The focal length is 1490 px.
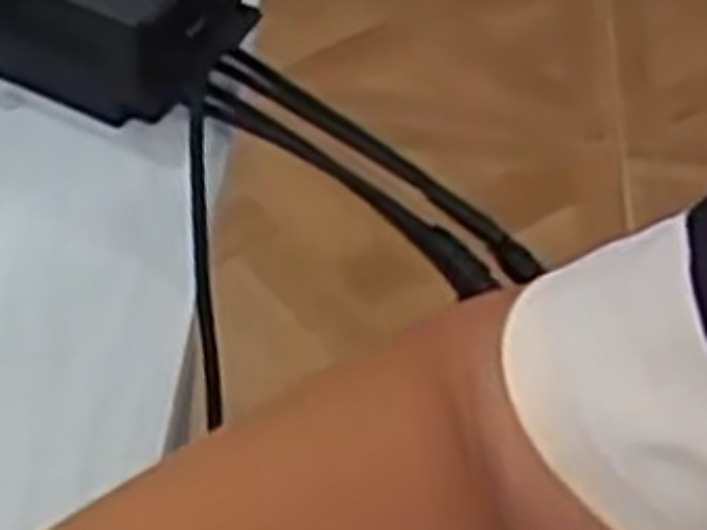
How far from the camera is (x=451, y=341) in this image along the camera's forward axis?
0.389 meters

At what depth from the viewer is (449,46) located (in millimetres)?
1996

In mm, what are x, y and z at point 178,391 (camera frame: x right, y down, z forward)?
(-53, 38, 451)

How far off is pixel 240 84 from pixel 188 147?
1.63 inches

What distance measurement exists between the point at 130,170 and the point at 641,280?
0.704 feet

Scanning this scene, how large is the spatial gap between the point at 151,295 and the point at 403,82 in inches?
58.62

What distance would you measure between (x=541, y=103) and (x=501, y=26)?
0.169 metres

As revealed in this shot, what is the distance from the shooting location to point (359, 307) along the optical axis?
155.4cm

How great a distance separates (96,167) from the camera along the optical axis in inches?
20.53

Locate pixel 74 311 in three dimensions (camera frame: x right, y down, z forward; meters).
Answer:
(-0.089, 0.015, 0.472)

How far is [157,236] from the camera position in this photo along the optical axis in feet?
1.625

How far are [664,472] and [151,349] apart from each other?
0.621 ft

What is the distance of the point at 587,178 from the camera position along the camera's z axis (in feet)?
5.935

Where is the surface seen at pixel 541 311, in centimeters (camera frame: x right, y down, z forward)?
(4.3, 1.1, 36.6)

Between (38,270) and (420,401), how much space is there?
16.6cm

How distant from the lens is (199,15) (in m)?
0.537

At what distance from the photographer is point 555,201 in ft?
5.884

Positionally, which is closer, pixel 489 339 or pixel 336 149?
pixel 489 339

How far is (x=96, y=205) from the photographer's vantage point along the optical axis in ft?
1.663
